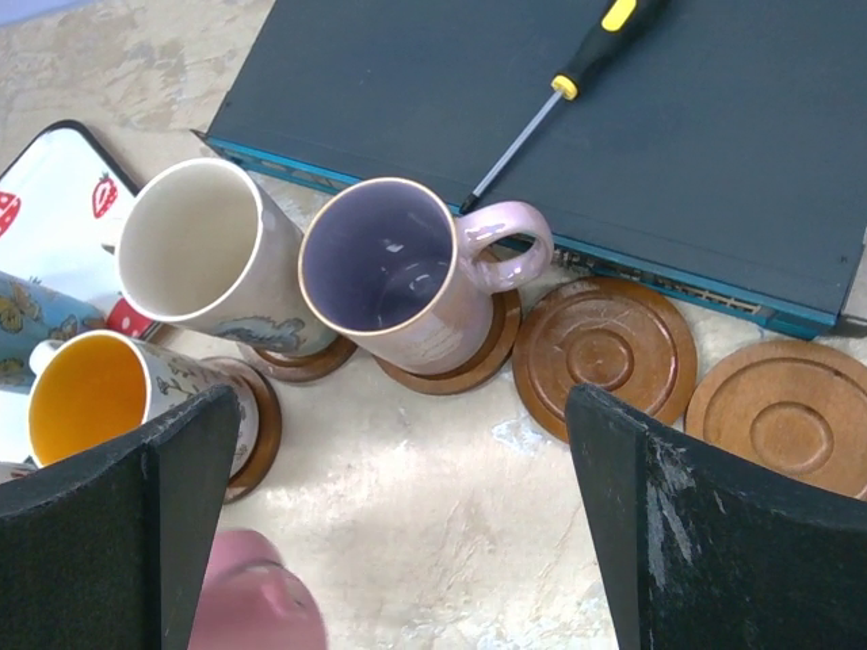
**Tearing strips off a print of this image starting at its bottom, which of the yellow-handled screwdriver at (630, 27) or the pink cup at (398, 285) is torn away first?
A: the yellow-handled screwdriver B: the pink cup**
B

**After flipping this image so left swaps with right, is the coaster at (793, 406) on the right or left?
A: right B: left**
B

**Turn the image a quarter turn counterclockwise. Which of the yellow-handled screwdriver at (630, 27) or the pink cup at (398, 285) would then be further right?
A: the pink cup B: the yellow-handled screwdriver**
A

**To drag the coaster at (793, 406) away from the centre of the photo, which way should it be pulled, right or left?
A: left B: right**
B

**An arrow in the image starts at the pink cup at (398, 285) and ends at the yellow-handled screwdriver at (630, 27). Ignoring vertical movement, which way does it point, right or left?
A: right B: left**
A

